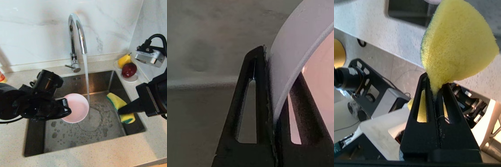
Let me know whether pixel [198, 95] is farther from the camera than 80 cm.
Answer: no
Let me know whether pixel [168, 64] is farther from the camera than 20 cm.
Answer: yes
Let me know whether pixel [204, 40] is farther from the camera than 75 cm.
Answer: no
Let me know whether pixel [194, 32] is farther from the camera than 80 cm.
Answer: no
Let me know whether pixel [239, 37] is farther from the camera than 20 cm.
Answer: yes
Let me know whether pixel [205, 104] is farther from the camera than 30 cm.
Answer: yes
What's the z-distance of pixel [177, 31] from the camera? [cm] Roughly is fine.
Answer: about 37 cm
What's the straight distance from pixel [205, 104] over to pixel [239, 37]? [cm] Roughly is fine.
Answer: about 11 cm
